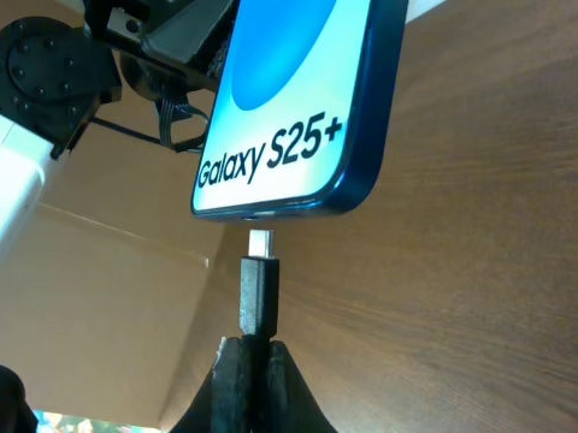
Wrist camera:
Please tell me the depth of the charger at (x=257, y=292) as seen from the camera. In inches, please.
3.7 in.
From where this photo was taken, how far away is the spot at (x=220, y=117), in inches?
4.7 in.
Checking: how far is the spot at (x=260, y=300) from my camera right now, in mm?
92 mm.
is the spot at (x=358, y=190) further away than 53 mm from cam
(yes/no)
Yes.
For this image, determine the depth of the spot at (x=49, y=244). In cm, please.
79.1 cm.
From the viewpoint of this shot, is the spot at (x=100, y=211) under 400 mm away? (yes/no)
No.
